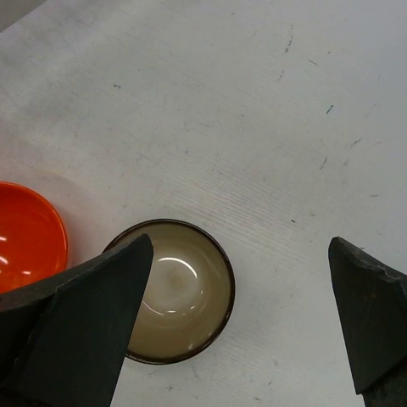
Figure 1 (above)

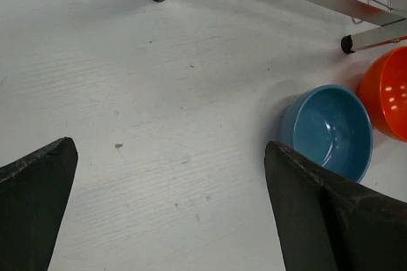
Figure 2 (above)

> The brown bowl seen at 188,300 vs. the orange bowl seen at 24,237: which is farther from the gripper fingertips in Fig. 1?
The orange bowl.
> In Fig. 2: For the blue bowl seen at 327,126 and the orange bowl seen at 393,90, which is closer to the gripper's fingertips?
The blue bowl.
